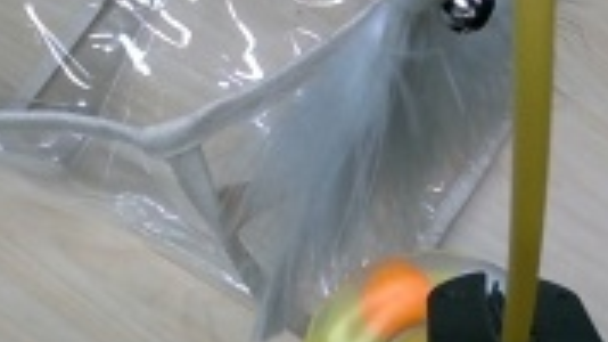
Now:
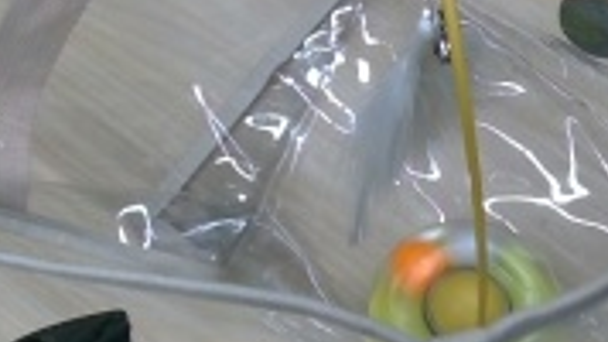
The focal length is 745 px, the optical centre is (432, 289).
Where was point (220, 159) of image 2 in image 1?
[63, 76]
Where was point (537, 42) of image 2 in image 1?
out of view
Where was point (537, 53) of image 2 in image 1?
out of view
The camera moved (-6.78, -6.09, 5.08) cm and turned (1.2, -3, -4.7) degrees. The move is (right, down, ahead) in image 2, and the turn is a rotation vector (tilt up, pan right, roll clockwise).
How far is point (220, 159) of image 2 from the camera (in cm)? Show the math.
In image 1: (63, 76)
Lens distortion: small
Without the rotation = (63, 76) rotated by (-1.2, 3, 4.7) degrees = (130, 70)
Parallax in x = 130 − 220 = -90 px
Pixels from centre = 130 − 432 = -302 px
Depth = (focal length × move right − pixels from centre × move ahead) ÷ parallax = (745 × (-6.78) − (-302) × 5.08) ÷ (-90) = (-5051.1 − (-1534.16)) ÷ (-90) = -3516.94 ÷ (-90) = 39.1 cm
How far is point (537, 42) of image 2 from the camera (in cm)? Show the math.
In image 1: out of view, so can't triangulate
Depth ≈ 40.8 cm
